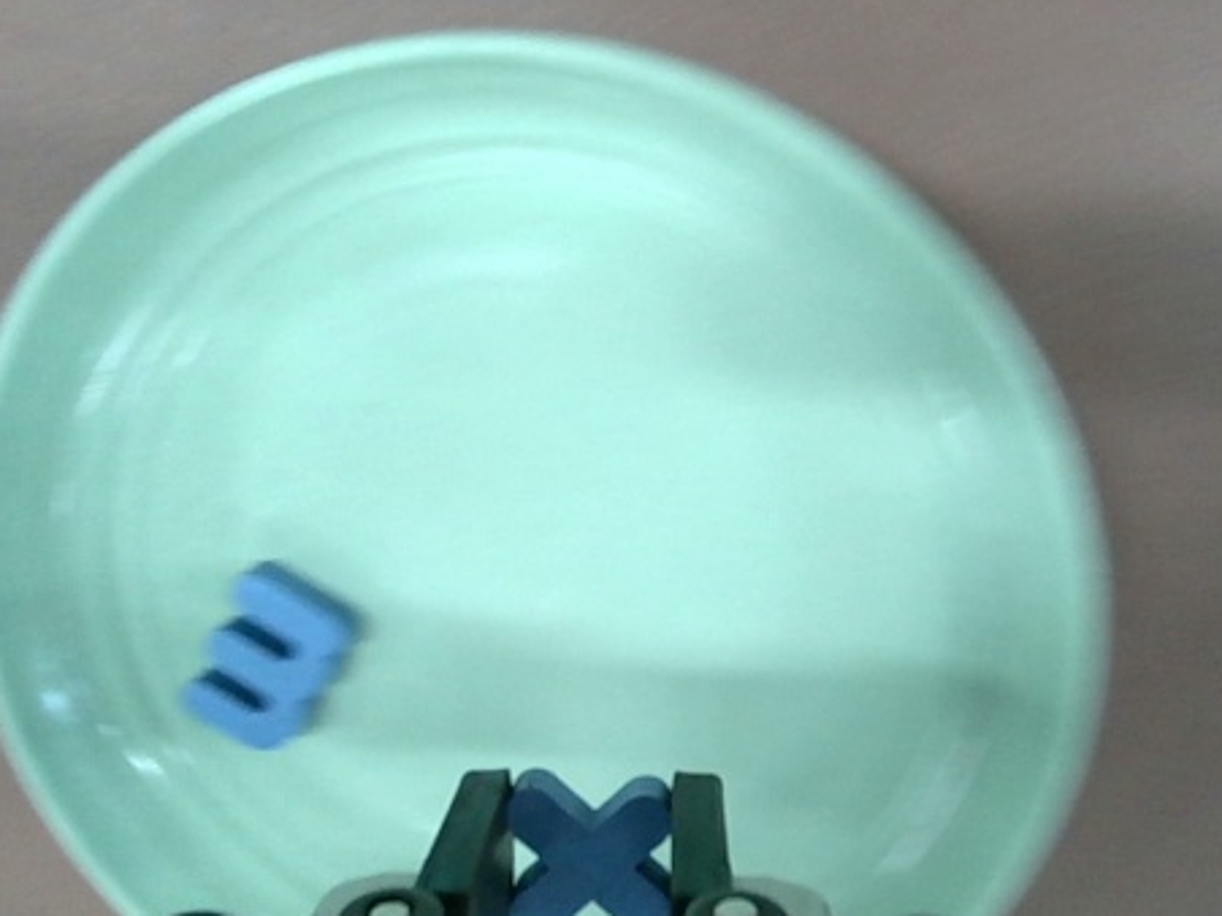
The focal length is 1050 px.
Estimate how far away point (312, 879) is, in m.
0.224
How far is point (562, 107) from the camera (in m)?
0.165
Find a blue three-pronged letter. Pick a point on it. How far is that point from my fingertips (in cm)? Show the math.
Where the fingertips would meet: at (587, 872), depth ≈ 16.4 cm
Blue three-pronged letter: at (275, 654), depth ≈ 20.5 cm
Ahead = object depth - fingertip depth = 20.5 - 16.4 = 4.1 cm
Right of the fingertips ≈ -6.4 cm
Down from the fingertips ≈ -2.7 cm
Total distance = sqrt(ahead^2 + right^2 + down^2) = sqrt(4.1^2 + (-6.4)^2 + (-2.7)^2) = 8.1 cm
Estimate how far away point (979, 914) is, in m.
0.184
